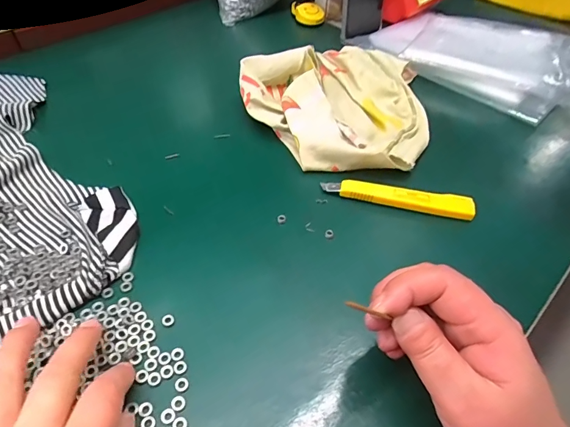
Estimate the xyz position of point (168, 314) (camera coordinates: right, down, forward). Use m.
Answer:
(-0.079, 0.068, 0.271)

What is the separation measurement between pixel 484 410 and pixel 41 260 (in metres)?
0.300

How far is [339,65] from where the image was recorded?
1.529ft

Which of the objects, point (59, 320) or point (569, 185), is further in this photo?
point (569, 185)

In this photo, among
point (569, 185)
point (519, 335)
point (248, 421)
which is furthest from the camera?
point (569, 185)

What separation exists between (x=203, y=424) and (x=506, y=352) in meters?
0.166

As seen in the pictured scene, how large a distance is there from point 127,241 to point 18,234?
0.089 m

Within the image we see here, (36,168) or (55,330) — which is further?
(36,168)

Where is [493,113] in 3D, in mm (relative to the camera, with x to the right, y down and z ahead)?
(238, -114, 457)

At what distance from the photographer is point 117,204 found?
0.328m

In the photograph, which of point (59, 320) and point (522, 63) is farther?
point (522, 63)

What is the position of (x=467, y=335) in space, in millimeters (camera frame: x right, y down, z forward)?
(91, 61, 200)

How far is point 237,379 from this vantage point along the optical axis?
0.813 feet

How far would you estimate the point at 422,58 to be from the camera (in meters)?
0.497

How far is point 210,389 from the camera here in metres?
0.242

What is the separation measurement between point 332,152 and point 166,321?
0.203 m

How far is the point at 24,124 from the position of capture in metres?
0.404

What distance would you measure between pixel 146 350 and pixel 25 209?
17.4 cm

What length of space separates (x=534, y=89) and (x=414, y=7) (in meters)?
0.233

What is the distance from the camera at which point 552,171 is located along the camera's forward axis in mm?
423

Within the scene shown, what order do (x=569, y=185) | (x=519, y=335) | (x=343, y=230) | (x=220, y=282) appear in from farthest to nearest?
1. (x=569, y=185)
2. (x=343, y=230)
3. (x=220, y=282)
4. (x=519, y=335)

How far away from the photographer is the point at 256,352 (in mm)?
260

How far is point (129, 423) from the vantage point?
0.688ft
